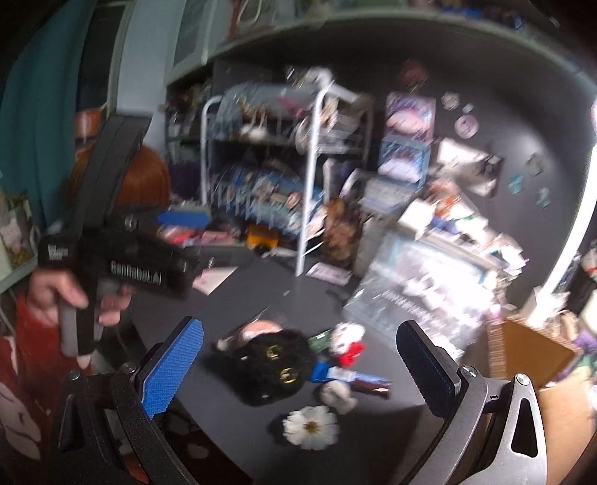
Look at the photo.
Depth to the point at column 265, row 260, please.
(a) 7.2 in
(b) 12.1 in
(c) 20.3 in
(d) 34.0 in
c
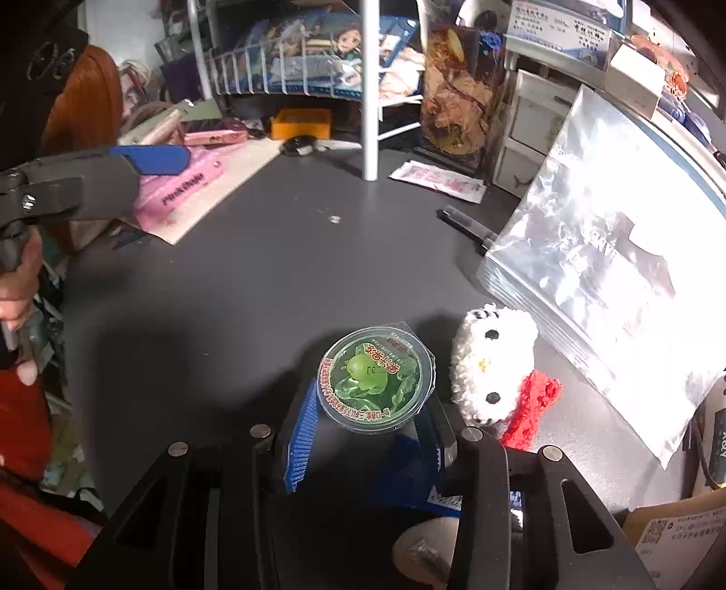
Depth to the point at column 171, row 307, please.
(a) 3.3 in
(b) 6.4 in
b
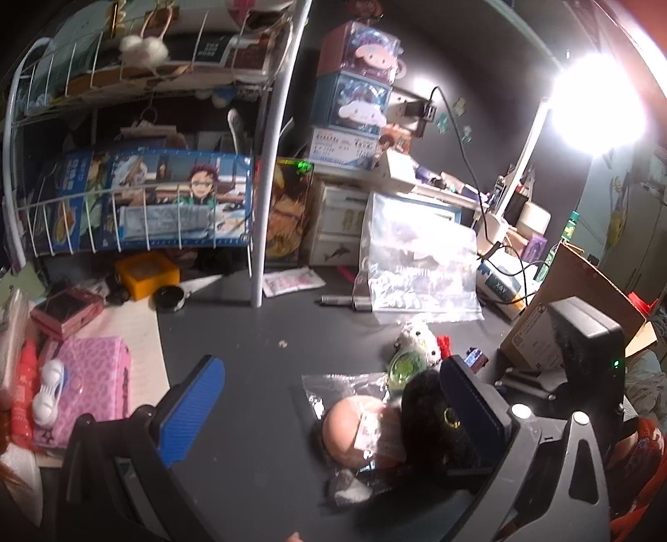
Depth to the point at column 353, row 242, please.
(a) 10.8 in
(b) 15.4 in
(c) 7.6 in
b
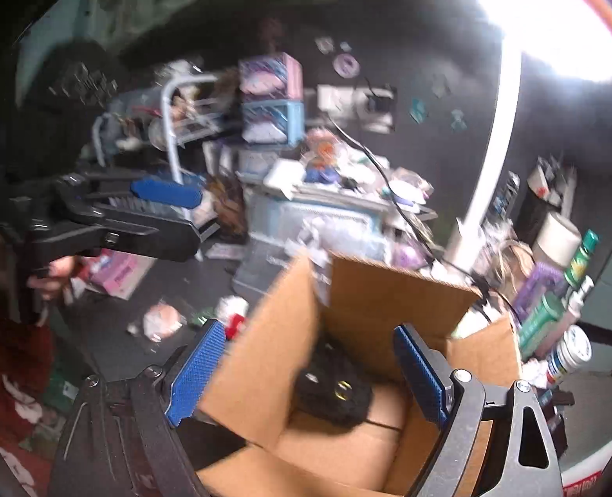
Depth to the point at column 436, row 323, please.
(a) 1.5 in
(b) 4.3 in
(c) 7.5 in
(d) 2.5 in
c
